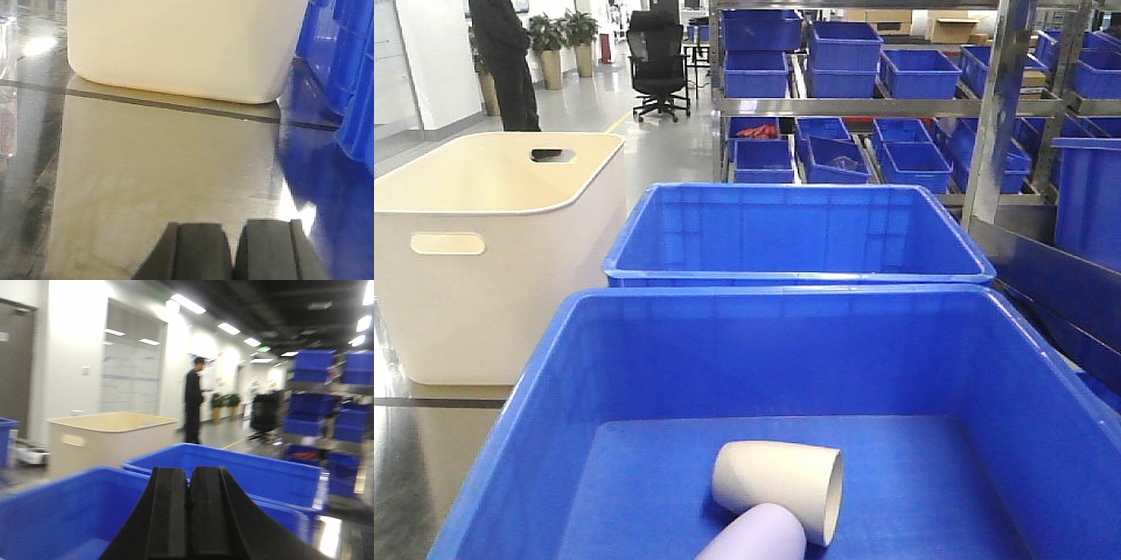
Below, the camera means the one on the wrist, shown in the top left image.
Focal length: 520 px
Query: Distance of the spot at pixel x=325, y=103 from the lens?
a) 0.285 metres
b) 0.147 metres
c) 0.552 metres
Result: c) 0.552 metres
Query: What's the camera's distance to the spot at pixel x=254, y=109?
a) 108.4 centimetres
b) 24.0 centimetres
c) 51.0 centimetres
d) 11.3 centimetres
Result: c) 51.0 centimetres
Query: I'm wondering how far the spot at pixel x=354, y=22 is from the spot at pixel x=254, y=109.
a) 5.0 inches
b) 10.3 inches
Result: a) 5.0 inches
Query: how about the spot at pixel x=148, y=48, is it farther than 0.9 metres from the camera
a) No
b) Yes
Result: a) No
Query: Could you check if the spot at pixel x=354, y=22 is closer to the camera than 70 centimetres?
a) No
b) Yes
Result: b) Yes
